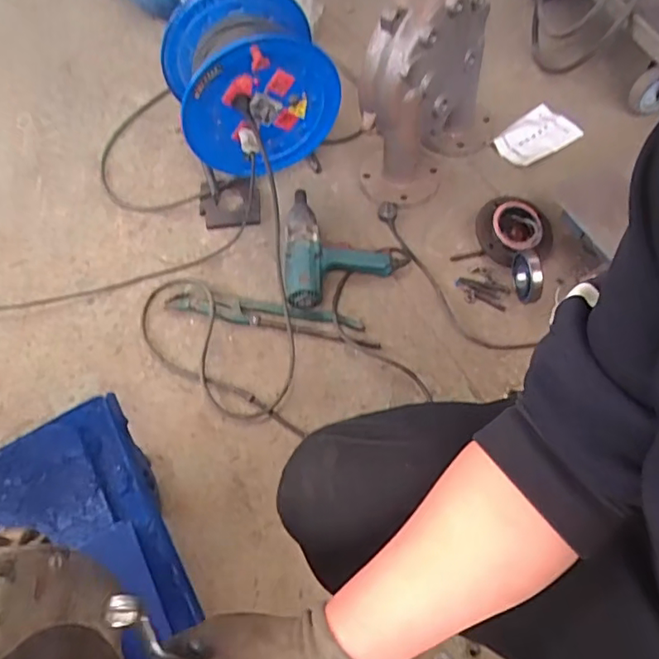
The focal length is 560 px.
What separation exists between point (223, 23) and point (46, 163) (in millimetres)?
540

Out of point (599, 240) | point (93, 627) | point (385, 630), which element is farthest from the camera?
point (599, 240)

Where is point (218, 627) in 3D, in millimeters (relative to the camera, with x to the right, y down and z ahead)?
(-81, 219, 412)

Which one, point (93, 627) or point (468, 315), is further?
point (468, 315)

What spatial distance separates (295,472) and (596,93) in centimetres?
128.7

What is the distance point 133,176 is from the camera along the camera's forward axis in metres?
1.296

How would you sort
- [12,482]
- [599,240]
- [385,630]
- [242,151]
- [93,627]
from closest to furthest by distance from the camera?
[385,630], [93,627], [12,482], [599,240], [242,151]

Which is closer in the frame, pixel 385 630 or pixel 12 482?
pixel 385 630

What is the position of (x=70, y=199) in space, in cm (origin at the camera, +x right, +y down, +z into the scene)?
(-57.6, -28.9, 124.9)

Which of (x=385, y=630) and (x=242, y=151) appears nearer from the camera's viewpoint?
(x=385, y=630)

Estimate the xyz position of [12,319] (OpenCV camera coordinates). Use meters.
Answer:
(-0.616, -0.020, 1.091)

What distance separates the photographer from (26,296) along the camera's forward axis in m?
1.102

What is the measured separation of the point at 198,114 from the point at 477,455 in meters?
0.871

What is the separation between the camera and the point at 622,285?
327 mm

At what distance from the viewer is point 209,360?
3.399 ft

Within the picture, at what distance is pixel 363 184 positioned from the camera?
1.238m

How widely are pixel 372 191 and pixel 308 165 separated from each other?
0.171 meters

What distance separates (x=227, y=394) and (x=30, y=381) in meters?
0.373

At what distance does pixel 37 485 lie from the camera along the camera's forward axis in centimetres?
70.1

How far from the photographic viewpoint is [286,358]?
3.351 ft

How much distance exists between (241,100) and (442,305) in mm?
550

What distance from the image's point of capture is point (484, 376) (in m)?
0.992

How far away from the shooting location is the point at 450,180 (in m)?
1.236
